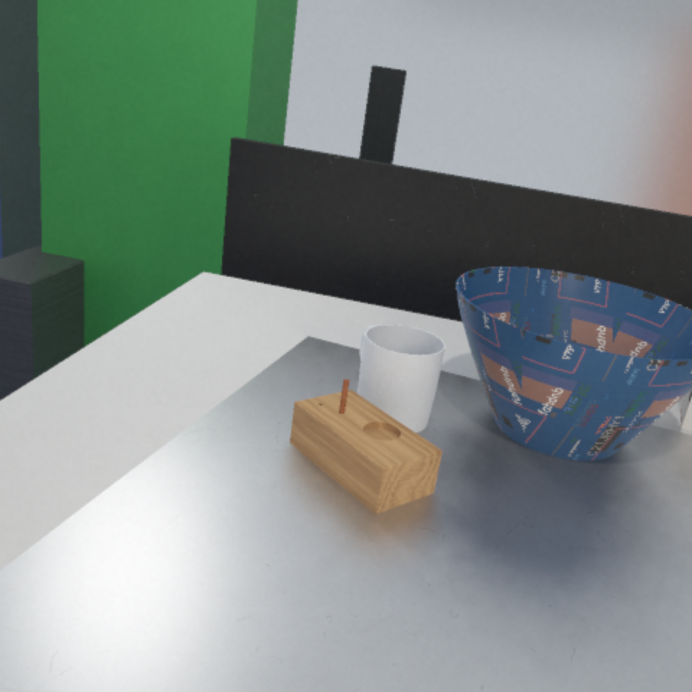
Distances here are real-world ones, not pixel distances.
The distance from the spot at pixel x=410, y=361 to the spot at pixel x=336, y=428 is 95 millimeters.
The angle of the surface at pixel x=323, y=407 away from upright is 90 deg.
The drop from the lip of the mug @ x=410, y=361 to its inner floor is 67 millimeters.
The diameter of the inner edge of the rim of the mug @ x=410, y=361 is 68 millimeters.
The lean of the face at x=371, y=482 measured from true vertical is 0 deg.
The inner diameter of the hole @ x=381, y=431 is 29 millimeters.
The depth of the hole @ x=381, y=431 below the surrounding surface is 5 millimeters.
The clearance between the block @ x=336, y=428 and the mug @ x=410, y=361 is 18 millimeters.
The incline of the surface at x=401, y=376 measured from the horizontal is 89 deg.
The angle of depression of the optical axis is 21 deg.
